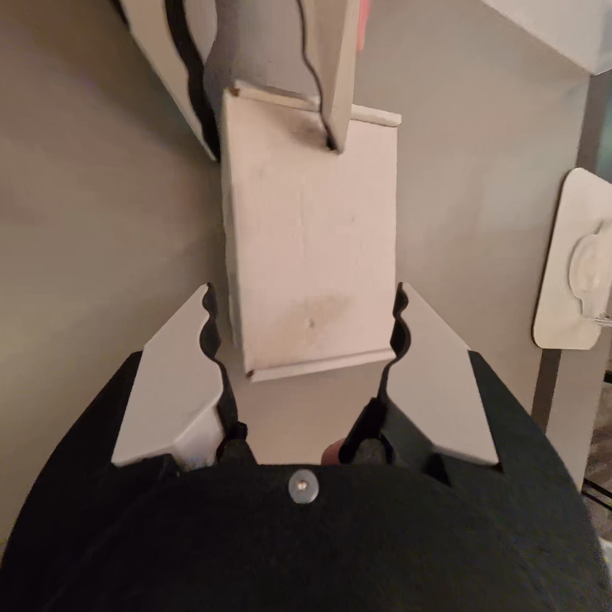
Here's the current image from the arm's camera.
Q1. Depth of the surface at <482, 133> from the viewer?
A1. 10.2 inches or so.

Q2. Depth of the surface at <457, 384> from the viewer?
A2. 3.0 inches or so.

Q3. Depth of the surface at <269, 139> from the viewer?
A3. 5.5 inches or so.

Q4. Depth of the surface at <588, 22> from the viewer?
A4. 9.7 inches or so.

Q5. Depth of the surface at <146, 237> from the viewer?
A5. 6.6 inches or so.

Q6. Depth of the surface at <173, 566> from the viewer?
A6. 1.6 inches or so.

